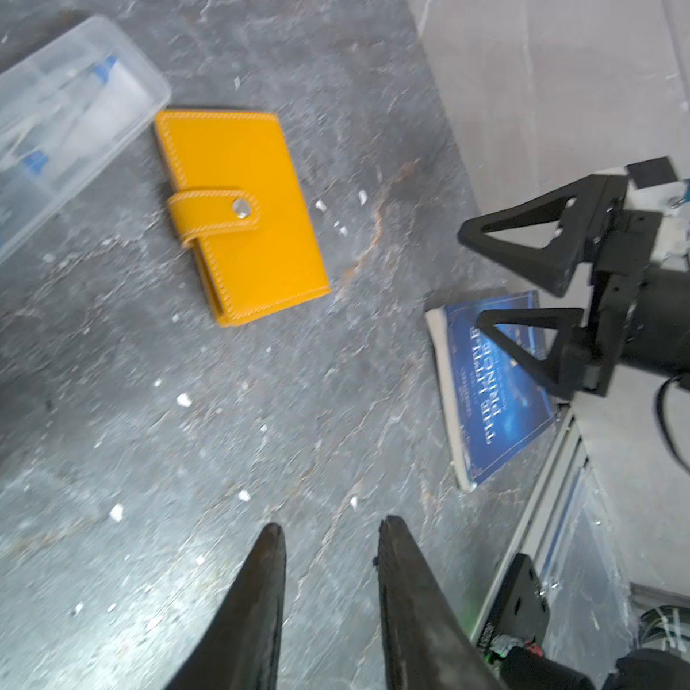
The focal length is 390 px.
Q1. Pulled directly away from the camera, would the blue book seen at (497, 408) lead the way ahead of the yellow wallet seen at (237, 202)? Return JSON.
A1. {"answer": "yes"}

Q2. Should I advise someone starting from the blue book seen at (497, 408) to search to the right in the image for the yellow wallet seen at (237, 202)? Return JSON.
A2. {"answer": "no"}

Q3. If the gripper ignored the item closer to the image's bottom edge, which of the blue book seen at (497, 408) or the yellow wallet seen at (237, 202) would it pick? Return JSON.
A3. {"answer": "the yellow wallet"}

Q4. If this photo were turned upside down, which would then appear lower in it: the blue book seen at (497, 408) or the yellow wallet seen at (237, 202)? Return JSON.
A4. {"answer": "the yellow wallet"}

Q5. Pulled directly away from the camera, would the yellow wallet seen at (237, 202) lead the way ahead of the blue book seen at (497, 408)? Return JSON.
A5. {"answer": "no"}

